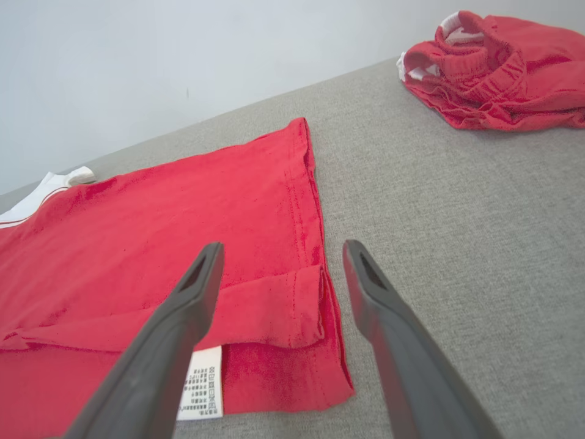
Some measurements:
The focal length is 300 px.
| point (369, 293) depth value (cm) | 8.5 |
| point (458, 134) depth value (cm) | 23.1 |
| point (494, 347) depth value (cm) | 12.7 |
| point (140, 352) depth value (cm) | 6.6 |
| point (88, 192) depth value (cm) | 31.2 |
